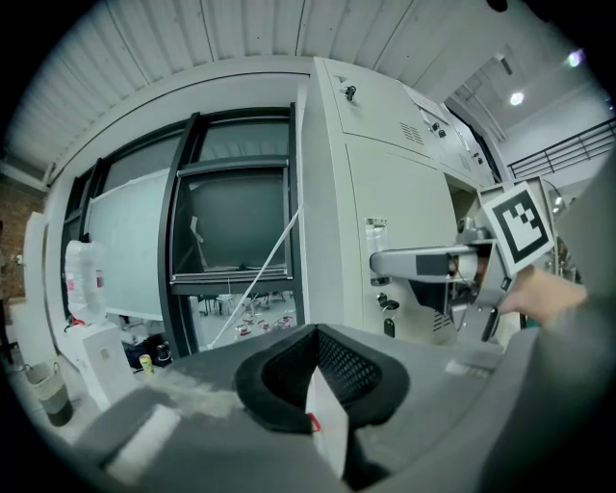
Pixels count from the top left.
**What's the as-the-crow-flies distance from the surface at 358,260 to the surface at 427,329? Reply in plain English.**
Close to 21.5 centimetres.

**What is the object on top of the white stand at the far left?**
It is a large clear water bottle.

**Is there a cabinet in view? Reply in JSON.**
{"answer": "yes"}

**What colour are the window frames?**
The window frames are black.

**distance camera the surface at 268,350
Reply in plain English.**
The camera is 6.8 centimetres from the surface at 268,350.

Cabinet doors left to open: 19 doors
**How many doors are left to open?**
There are 19 doors left to open.

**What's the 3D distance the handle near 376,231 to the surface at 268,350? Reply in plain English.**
21.2 centimetres or so.

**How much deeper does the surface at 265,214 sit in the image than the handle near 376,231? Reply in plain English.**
I'd say 77.0 centimetres.

